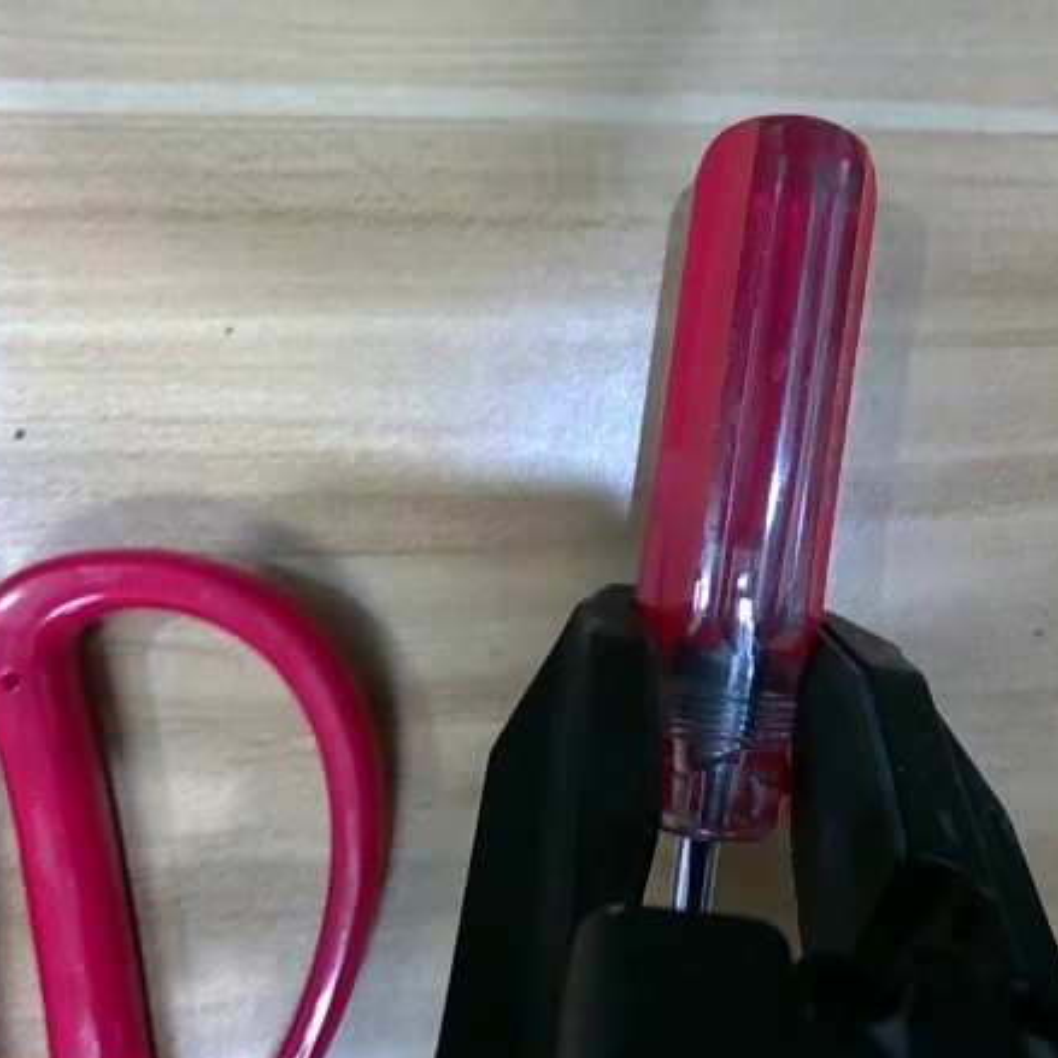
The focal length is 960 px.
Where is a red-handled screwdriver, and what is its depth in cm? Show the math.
Location: (757, 435)
Edges: (689, 839), (788, 117)
Span in pixels = √((788 - 689)² + (839 - 117)²) = 729 px
True span ≈ 7.8 cm
Depth = focal length · true span / span in pixels = 960 · 7.8 / 729 = 10.3 cm
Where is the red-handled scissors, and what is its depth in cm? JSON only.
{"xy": [73, 832], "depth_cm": 11.1}
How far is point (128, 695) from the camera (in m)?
0.12
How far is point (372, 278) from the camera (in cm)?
11.6
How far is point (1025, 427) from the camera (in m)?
0.12
